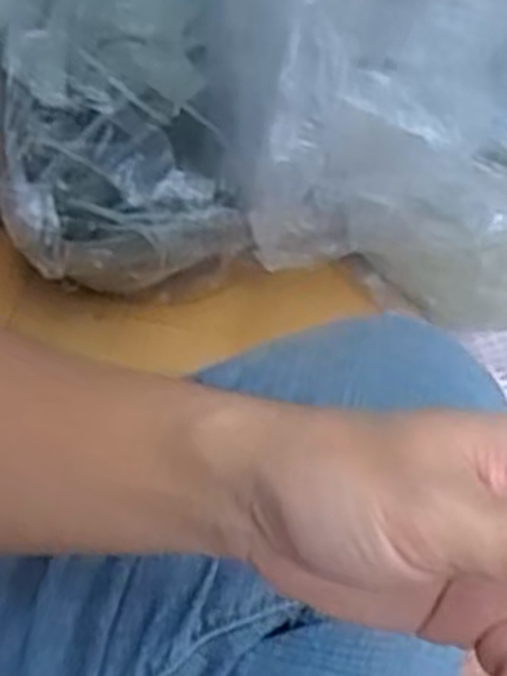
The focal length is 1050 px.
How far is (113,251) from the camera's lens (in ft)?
2.17

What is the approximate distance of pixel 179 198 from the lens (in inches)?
26.25

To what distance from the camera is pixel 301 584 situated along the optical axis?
29.2cm

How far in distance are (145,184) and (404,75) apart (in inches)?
6.78

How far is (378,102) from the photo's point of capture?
0.59 meters

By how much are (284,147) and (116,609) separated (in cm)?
28.5

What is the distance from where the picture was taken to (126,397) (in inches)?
12.32

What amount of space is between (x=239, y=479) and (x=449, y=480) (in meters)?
0.06

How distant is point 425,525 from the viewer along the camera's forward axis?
245 millimetres

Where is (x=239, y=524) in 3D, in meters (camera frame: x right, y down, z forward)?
(-0.004, 0.053, 0.296)

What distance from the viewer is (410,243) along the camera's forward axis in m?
0.67

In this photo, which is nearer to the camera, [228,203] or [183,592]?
[183,592]

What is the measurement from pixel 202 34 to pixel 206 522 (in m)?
0.42

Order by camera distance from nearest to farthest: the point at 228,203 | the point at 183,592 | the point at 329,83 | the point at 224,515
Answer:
the point at 224,515 < the point at 183,592 < the point at 329,83 < the point at 228,203

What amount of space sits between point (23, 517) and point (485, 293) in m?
0.41

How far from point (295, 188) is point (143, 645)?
0.30 m

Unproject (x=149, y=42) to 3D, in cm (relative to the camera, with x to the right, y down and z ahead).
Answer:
(-5.9, -17.2, 62.8)

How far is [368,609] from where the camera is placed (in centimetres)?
29.6

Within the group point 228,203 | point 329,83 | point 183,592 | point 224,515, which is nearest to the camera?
point 224,515

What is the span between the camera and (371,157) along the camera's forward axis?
2.103ft

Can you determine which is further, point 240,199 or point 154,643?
point 240,199

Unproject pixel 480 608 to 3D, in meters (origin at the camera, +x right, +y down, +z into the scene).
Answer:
(0.063, 0.076, 0.286)

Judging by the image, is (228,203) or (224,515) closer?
(224,515)
